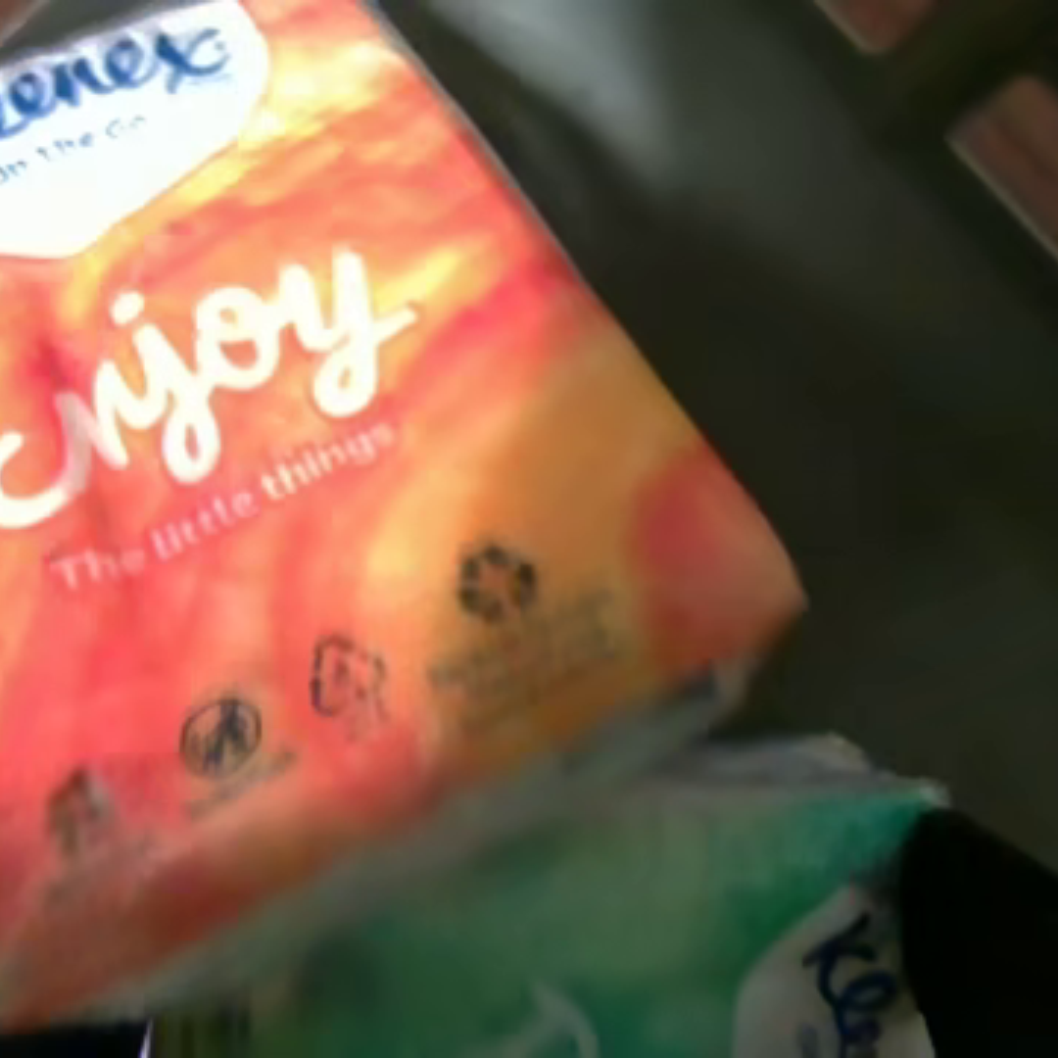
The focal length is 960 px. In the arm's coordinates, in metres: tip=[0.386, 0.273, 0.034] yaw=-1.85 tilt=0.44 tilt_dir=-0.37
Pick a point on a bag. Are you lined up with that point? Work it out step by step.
Bag: at (236, 662)
Spot straight below the gripper: (517, 868)
Offset right in the image ≈ -0.020 m
Offset up in the image ≈ 0.026 m
Image right, in the arm's axes = (cos(yaw), sin(yaw)) = (cos(-1.85), sin(-1.85)) = (-0.276, -0.961)
Image up, in the arm's axes = (-sin(yaw), cos(yaw)) = (0.961, -0.276)
Move = offset right * image right + offset up * image up = -0.020 * (-0.276, -0.961) + 0.026 * (0.961, -0.276) = (0.031, 0.012) m
New position = tip + move = (0.386, 0.273) + (0.031, 0.012) = (0.417, 0.285) m
Distance to move = sqrt(0.031^2 + 0.012^2) = 0.033 m
Lined up (within 0.02 m)? 0.033 >= 0.02, so no
